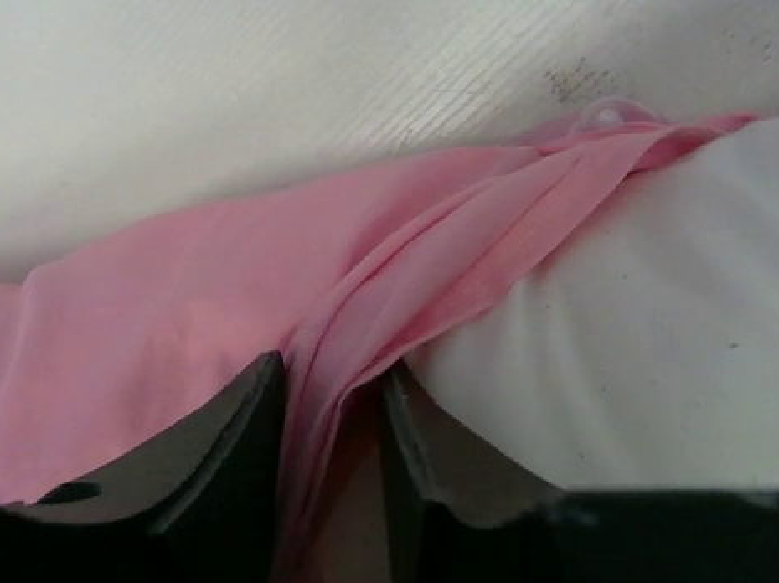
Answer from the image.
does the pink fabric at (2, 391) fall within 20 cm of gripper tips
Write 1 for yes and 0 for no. 1
